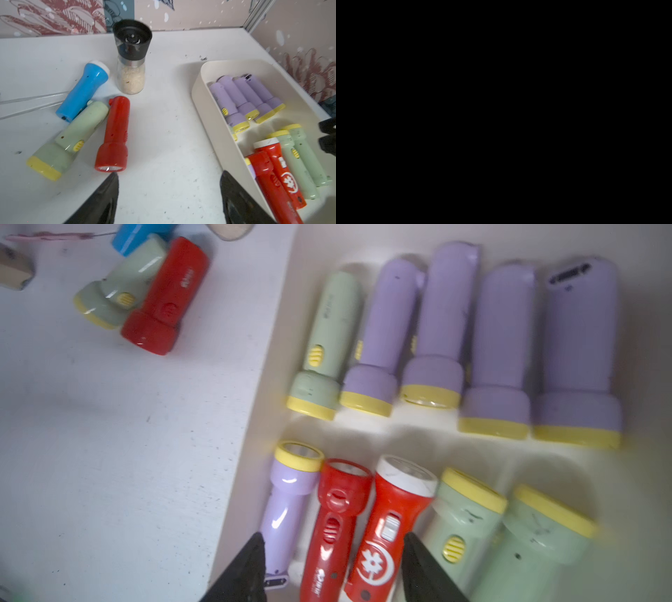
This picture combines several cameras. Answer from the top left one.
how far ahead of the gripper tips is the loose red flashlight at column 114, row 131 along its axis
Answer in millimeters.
116 mm

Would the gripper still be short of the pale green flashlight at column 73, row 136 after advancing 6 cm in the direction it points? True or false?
True

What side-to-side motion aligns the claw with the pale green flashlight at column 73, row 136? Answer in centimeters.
Left by 14.2 cm

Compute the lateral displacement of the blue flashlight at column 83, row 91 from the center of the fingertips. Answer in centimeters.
Left by 15.2 cm

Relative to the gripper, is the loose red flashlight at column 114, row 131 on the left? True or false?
True

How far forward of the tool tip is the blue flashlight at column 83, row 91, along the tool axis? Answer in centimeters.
16.4 cm

